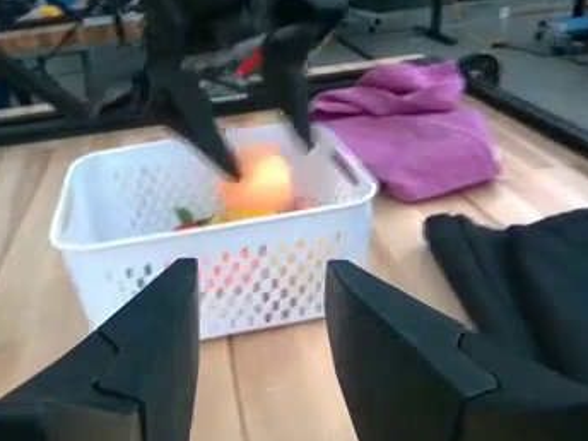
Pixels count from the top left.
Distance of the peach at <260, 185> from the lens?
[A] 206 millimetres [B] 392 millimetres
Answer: [B] 392 millimetres
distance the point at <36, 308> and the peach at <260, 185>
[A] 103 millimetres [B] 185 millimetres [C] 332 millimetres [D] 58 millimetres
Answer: [B] 185 millimetres
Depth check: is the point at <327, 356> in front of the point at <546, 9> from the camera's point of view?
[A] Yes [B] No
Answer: [A] Yes
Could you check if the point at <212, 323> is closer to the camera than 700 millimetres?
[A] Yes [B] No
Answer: [A] Yes
